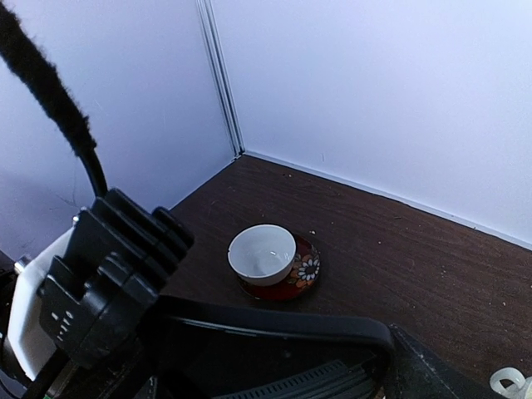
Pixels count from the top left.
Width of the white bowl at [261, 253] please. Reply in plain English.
It measures about 114 mm.

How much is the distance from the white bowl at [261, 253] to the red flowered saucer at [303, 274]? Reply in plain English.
About 88 mm, straight-line.

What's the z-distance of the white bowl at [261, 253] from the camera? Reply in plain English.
518 mm from the camera.

